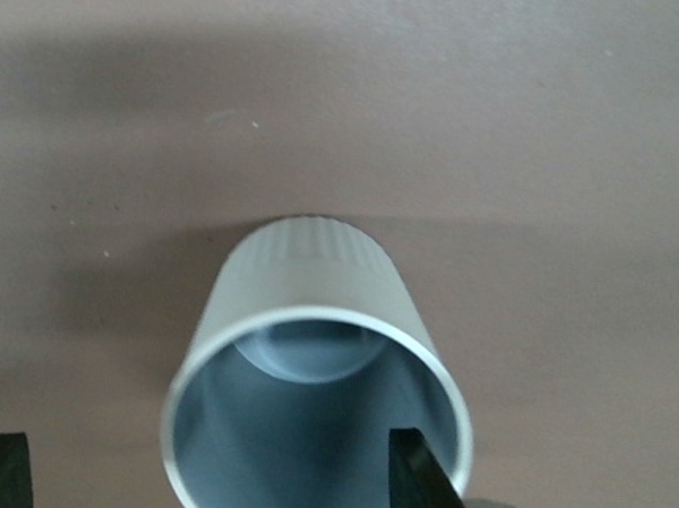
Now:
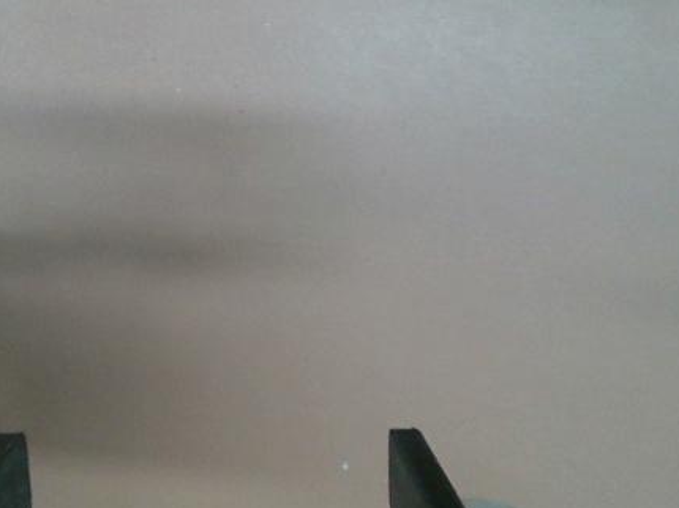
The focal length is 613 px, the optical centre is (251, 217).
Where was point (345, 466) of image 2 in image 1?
out of view
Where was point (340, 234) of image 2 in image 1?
hidden
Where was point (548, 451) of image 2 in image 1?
out of view
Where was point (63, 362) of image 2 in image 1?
out of view
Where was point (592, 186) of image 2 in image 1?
out of view
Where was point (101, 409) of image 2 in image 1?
out of view
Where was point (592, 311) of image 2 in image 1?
out of view
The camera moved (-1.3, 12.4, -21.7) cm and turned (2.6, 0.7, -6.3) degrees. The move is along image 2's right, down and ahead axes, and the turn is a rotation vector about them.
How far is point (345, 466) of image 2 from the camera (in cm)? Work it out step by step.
Match in image 1: out of view, so can't triangulate
Depth ~ 53.5 cm
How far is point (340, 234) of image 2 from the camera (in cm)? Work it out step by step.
Match in image 1: hidden, so can't triangulate
Depth ~ 48.9 cm
